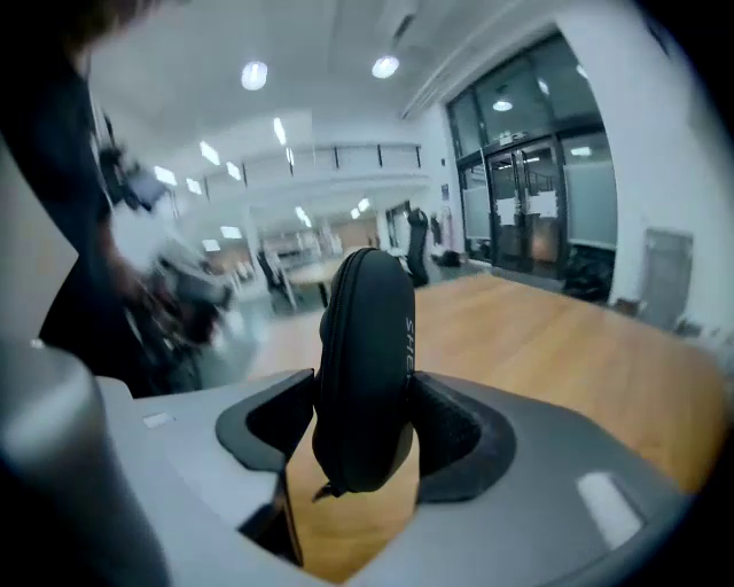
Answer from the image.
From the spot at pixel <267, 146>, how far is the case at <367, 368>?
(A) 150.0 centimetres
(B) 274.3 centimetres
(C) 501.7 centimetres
C
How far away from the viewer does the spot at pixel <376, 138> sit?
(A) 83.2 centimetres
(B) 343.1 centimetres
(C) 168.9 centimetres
B
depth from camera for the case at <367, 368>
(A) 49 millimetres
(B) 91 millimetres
B
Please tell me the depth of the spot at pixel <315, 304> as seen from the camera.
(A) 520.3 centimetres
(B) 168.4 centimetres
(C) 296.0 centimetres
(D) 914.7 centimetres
C
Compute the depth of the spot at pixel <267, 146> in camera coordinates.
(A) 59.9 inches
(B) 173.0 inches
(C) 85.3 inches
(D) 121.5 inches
D
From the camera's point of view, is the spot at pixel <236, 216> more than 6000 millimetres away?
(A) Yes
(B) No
B
